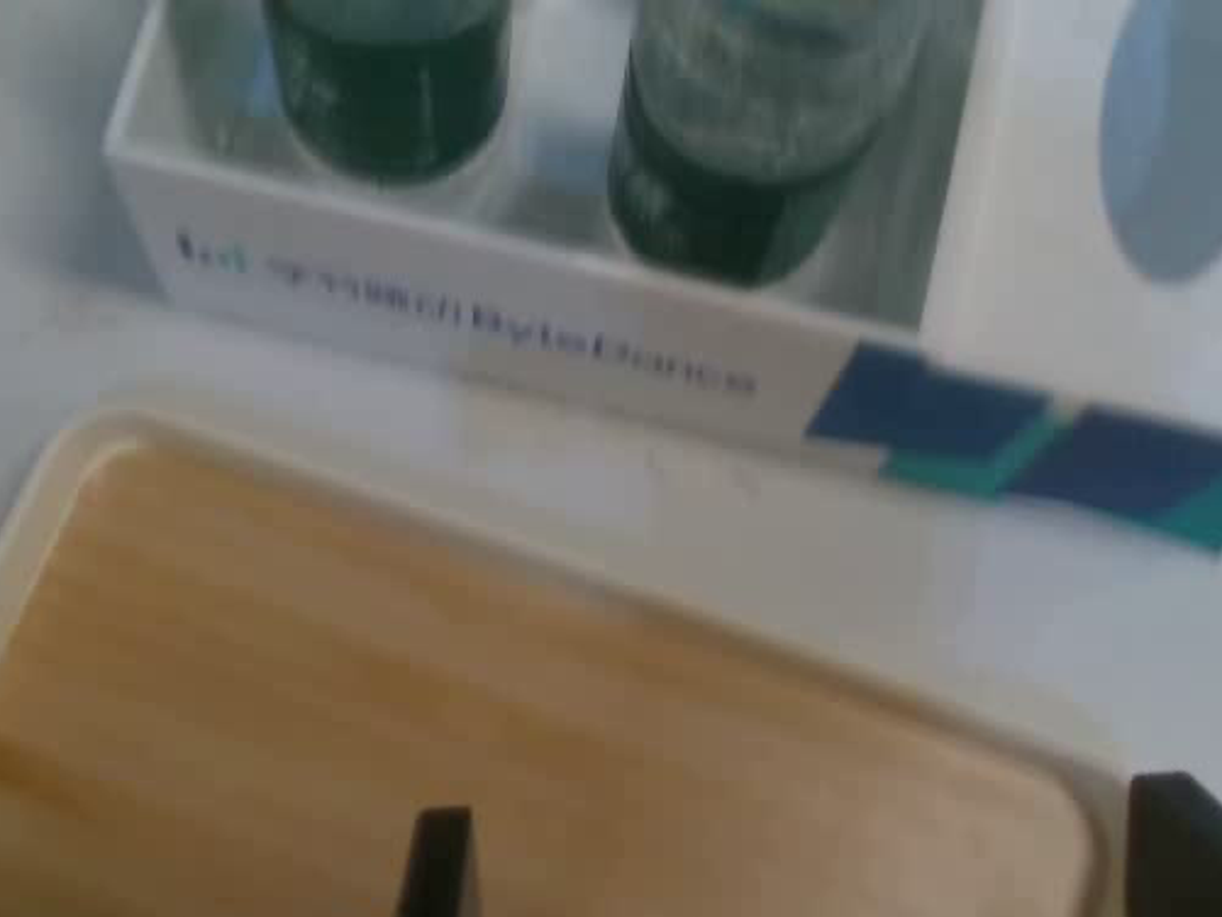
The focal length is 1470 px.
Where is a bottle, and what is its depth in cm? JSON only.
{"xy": [757, 98], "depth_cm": 30.2}
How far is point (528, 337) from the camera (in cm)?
37.7
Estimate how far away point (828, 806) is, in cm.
38.5
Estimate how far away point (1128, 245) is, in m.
0.35
